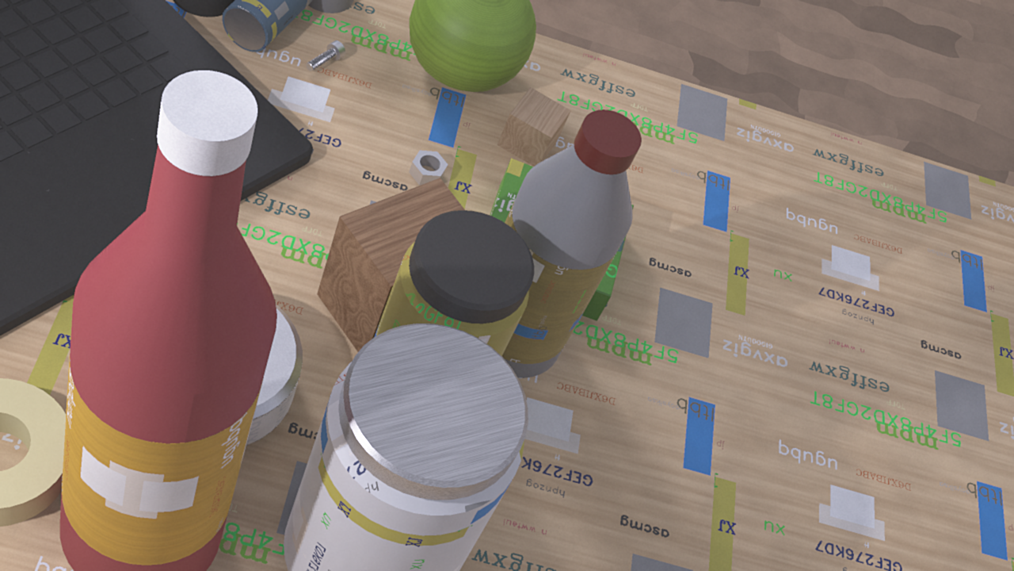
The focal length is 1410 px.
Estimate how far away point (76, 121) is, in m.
0.797
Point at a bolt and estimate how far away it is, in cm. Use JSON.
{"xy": [331, 53], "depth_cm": 89.0}
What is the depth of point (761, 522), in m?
0.782
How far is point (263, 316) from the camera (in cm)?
53.1
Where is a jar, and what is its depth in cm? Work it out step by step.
Pixel: (409, 455)
Edge pixels: (318, 431), (503, 493)
Size in the image = √((503 − 318)² + (493 − 431)²) = 195 px
Real size ≈ 8.2 cm
Distance from the camera = focal length × real size ÷ size in the image = 1410 × 8.2 ÷ 195 = 59.3 cm
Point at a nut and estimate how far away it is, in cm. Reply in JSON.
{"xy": [430, 162], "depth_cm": 86.4}
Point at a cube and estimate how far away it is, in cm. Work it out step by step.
Pixel: (533, 127)
Edge pixels: (516, 156), (550, 98)
Size in the image = √((550 − 516)² + (156 − 98)²) = 67 px
Real size ≈ 4.2 cm
Distance from the camera = focal length × real size ÷ size in the image = 1410 × 4.2 ÷ 67 = 88.4 cm
